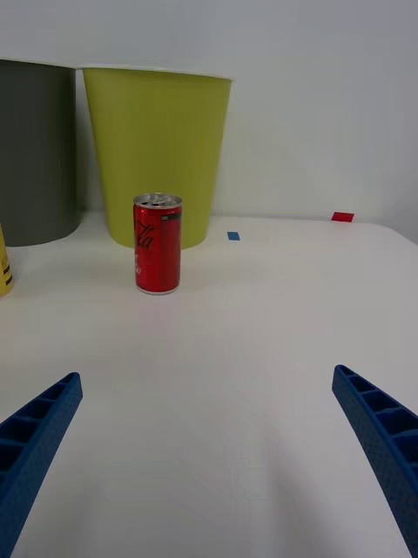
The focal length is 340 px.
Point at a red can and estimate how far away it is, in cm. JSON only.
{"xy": [158, 243], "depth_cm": 35.9}
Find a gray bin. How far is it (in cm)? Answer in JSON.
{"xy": [35, 153], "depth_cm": 43.7}
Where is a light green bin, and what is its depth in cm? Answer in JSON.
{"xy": [157, 148], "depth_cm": 42.3}
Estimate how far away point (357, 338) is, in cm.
35.2
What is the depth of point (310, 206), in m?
0.68
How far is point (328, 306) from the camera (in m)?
0.40
